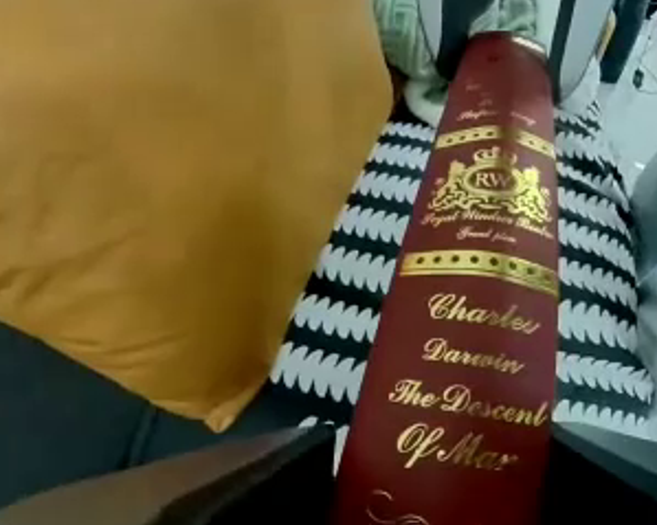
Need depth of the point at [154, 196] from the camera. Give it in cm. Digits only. 20.9
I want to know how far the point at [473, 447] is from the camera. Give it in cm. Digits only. 6.4
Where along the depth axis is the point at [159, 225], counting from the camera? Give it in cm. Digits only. 21.6
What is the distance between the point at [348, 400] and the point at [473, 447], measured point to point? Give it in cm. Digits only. 28.0
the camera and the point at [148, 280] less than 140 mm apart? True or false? False
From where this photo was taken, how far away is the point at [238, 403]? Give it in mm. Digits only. 336
